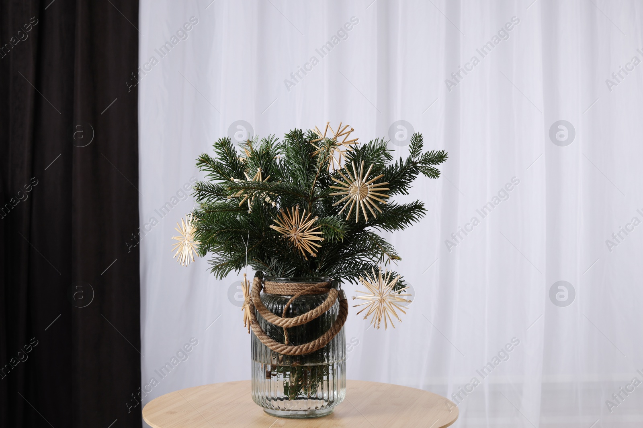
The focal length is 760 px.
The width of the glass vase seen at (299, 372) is 0.15 m.
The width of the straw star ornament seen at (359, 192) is 0.09 m.
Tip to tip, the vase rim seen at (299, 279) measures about 0.12 m.
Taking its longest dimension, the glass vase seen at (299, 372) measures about 0.23 m.
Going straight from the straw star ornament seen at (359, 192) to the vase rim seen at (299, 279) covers 0.18 m.
